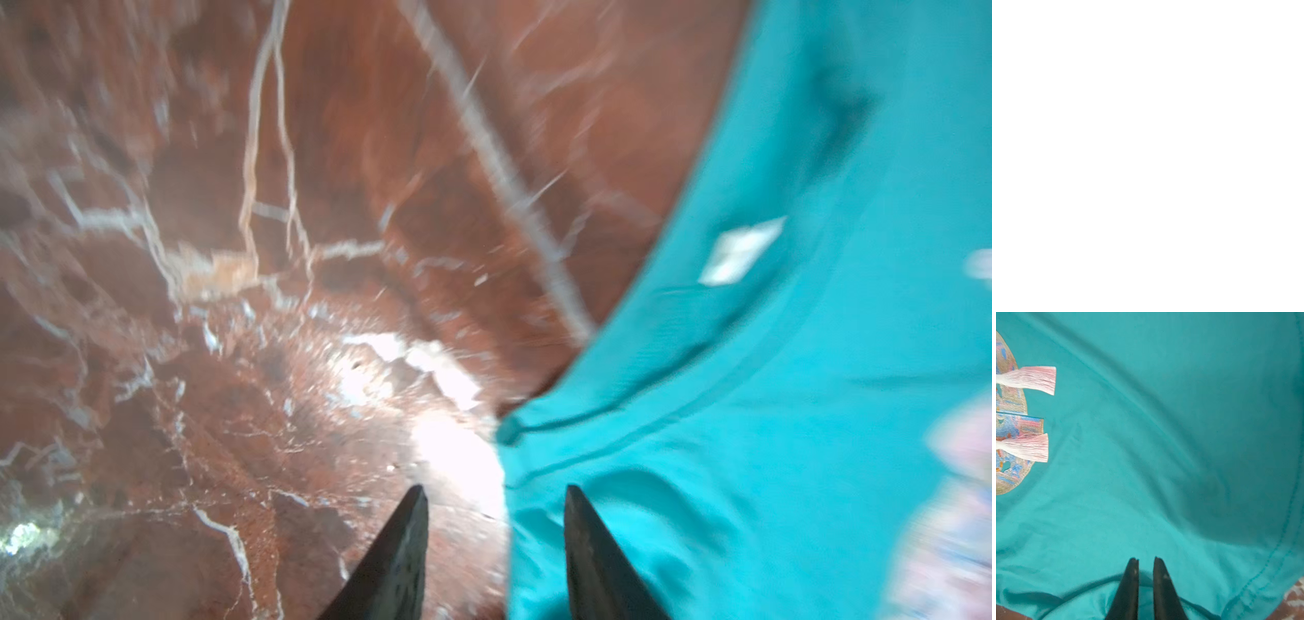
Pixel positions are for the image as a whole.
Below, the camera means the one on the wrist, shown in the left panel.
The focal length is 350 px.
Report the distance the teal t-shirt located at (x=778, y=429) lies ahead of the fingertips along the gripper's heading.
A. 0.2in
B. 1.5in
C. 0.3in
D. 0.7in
B
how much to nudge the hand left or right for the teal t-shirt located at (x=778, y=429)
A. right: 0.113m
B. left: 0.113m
A
